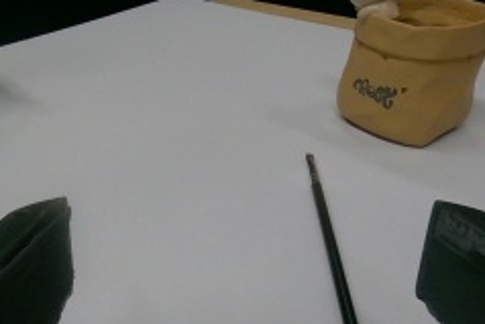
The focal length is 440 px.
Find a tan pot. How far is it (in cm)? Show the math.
Pixel: (416, 56)
Opposite edges: (352, 46), (473, 82)
Apparent size = √((473 - 352)² + (82 - 46)²) = 126 px
True size ≈ 7.5 cm
Depth = focal length · true size / apparent size = 440 · 7.5 / 126 = 26.2 cm
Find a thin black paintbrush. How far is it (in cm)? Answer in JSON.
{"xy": [347, 308], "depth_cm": 18.8}
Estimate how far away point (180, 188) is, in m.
0.276
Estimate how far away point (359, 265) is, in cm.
21.1
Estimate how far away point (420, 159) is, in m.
0.276
